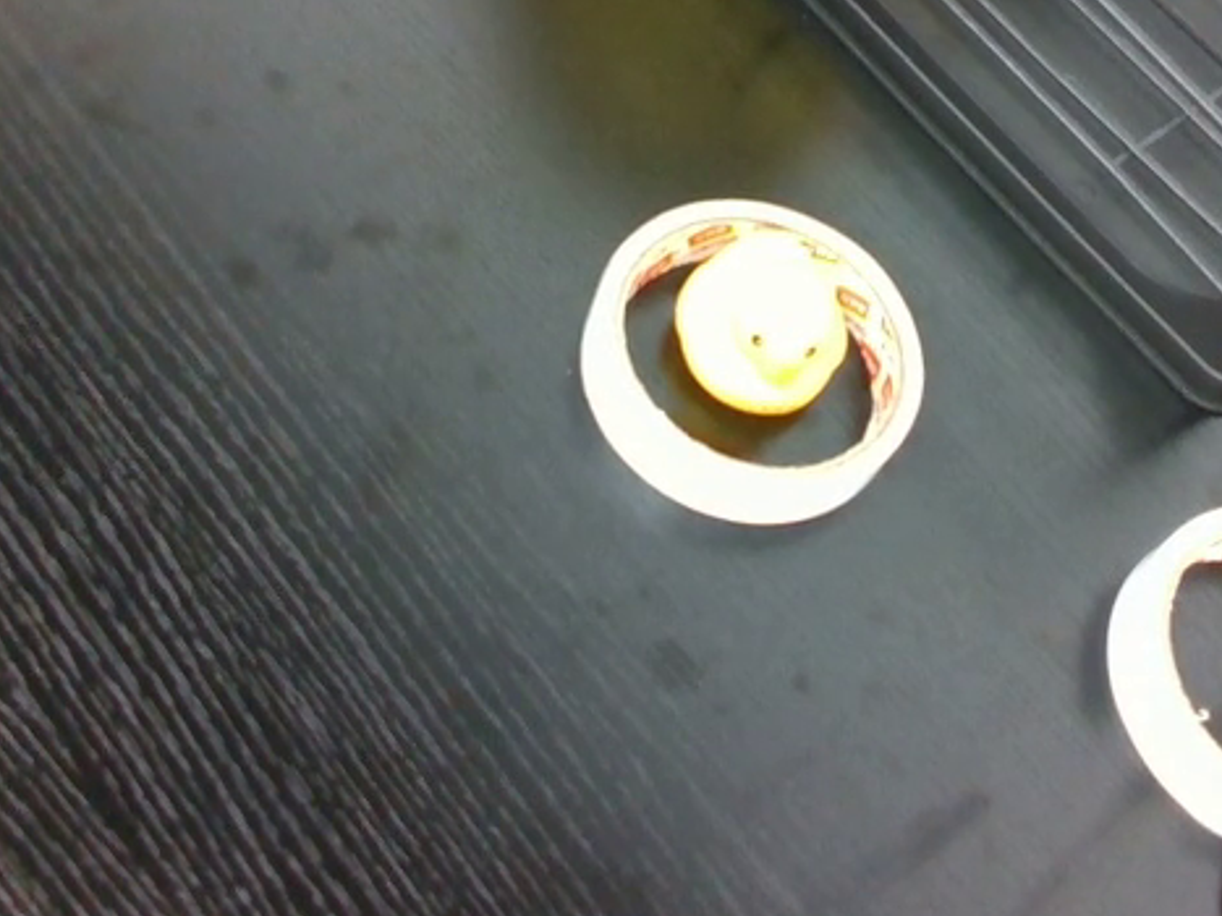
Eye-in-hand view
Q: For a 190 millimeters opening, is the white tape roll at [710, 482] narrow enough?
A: Yes.
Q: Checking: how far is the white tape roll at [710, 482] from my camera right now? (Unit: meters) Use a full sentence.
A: The range from the camera to the white tape roll at [710, 482] is 0.420 meters.
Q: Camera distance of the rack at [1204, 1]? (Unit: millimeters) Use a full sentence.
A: The distance from the camera to the rack at [1204, 1] is 583 millimeters.
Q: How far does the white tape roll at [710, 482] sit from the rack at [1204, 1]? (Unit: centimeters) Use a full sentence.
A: The straight-line distance between the rack at [1204, 1] and the white tape roll at [710, 482] is 29.4 centimeters.
